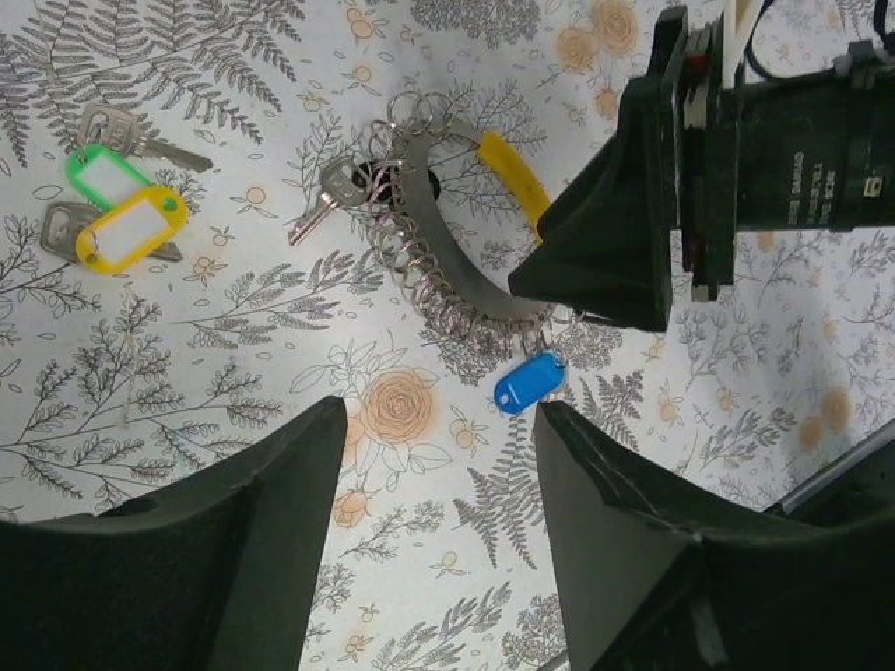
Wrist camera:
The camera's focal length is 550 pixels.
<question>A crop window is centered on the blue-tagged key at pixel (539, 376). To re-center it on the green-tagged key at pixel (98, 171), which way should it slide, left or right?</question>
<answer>left</answer>
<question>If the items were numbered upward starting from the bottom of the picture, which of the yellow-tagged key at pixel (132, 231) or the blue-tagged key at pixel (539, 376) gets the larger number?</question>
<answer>the yellow-tagged key</answer>
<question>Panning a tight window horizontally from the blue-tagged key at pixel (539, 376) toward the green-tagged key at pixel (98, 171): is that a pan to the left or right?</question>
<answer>left</answer>
